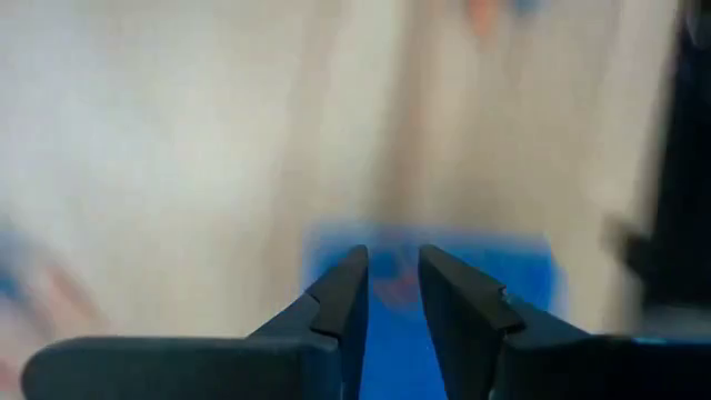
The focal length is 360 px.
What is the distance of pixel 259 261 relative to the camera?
195 mm

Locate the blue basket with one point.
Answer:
[527,275]

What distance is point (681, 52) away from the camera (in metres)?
0.24

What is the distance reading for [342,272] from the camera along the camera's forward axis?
0.08 meters

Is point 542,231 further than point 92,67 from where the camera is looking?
Yes

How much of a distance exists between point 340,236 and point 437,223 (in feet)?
0.19

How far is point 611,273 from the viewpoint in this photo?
0.23 meters

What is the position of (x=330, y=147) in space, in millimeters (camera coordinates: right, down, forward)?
(-16, -31, 201)

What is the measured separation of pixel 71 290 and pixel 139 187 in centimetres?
6.1

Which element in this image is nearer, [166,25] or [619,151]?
[166,25]

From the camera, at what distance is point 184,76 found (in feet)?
0.61

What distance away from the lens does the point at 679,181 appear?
0.795 feet

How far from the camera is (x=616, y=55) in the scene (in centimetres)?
23.2

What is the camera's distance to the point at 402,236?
209mm

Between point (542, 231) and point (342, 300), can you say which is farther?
point (542, 231)

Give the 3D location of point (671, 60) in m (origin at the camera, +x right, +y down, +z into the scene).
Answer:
(0.211, -0.096, 0.239)

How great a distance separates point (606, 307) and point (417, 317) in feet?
0.43

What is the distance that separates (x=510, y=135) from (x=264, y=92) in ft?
0.48
